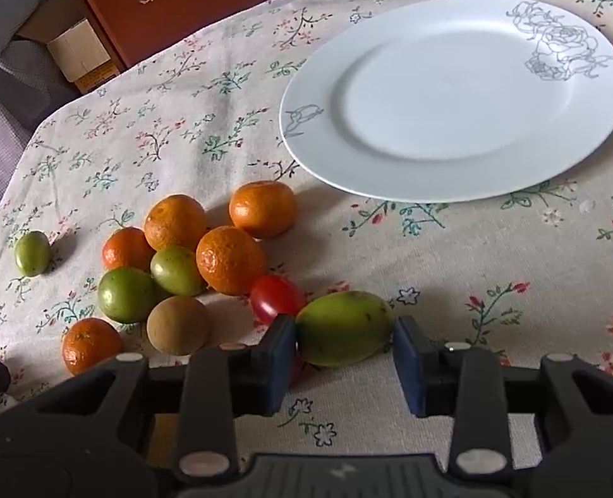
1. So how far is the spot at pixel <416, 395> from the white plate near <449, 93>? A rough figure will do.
0.20 m
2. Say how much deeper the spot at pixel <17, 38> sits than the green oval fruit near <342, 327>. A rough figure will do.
0.39 m
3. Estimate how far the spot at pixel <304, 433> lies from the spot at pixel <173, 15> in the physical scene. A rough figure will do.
0.42 m
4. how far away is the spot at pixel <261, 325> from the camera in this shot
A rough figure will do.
0.21 m
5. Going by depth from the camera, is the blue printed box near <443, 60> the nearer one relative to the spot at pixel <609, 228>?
Not in frame
